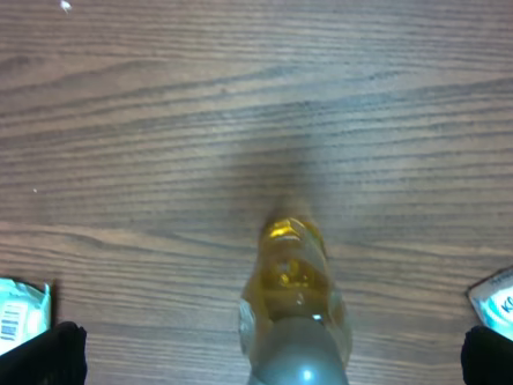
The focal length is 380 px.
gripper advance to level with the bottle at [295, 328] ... 0.02 m
